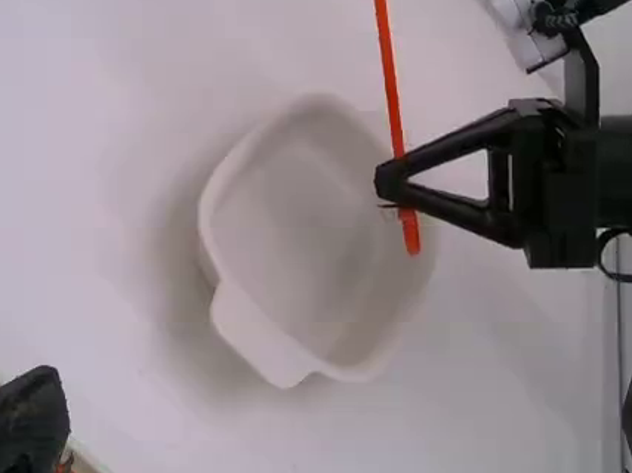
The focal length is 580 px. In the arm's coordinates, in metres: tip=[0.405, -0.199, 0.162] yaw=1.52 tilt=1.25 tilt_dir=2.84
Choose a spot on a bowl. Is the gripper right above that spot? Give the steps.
Bowl: pixel (289, 271)
Where the gripper would land: below the picture
Offset right in the picture ~ 0.098 m
Offset up in the picture ~ 0.159 m
Picture right, in the arm's axes = (cos(yaw), sin(yaw)) = (cos(1.52), sin(1.52)) = (0.051, 0.999)
Picture up, in the arm's axes = (-sin(yaw), cos(yaw)) = (-0.999, 0.051)
Move = offset right * picture right + offset up * picture up = 0.098 * (0.051, 0.999) + 0.159 * (-0.999, 0.051) = (-0.154, 0.106) m
Goal = tip + move = (0.405, -0.199) + (-0.154, 0.106) = (0.251, -0.093) m
Distance to move = sqrt((-0.154)**2 + 0.106**2) = 0.187 m
Lined up (within 0.02 m)? 0.187 >= 0.02, so no
